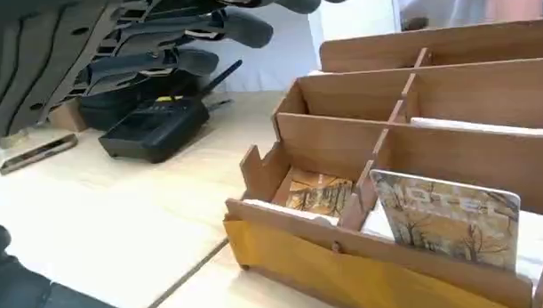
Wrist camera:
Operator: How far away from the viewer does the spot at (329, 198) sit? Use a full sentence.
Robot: The spot at (329, 198) sits 29.7 centimetres from the camera.
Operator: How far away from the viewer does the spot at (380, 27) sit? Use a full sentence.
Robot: The spot at (380, 27) sits 54.8 centimetres from the camera.
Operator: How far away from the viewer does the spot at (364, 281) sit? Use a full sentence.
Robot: The spot at (364, 281) sits 22.6 centimetres from the camera.
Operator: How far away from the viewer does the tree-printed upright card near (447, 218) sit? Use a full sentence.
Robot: The tree-printed upright card near (447, 218) sits 16.2 centimetres from the camera.
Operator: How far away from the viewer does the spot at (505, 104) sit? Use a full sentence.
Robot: The spot at (505, 104) sits 25.6 centimetres from the camera.
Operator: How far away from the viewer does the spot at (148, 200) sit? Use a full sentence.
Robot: The spot at (148, 200) sits 48.8 centimetres from the camera.
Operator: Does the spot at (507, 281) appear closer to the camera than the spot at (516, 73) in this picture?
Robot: Yep.
